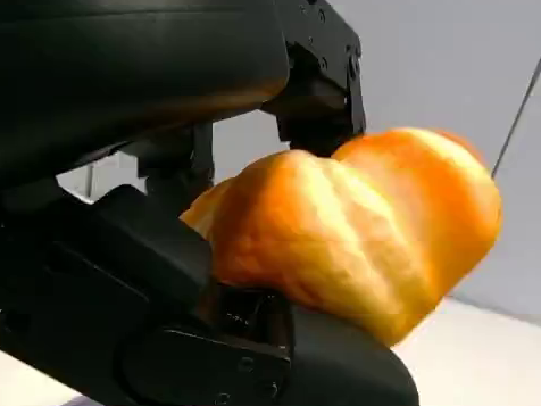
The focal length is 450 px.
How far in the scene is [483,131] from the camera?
14.79 inches

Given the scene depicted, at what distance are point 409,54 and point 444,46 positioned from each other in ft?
0.09

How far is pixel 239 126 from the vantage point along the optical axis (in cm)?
42.9

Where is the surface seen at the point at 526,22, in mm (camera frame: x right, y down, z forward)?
(200, -142, 337)

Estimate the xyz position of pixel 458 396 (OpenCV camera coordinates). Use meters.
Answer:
(0.132, 0.136, 0.304)

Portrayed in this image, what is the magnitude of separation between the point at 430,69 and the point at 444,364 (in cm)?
24.0

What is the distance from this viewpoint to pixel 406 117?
1.273ft

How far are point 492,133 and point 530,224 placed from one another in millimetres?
94

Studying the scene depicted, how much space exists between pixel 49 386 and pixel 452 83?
0.36 metres

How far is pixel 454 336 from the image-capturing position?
38.1cm

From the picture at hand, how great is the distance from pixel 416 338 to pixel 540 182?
0.17 m

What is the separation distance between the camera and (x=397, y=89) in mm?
382

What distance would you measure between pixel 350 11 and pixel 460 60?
0.327 feet

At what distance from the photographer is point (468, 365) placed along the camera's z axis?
342mm

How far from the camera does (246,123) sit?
16.81 inches

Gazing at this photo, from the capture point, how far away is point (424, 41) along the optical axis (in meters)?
0.36

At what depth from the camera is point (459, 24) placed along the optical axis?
1.152 ft

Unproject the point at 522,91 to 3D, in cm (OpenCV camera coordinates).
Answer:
(20.7, -9.2, 35.6)
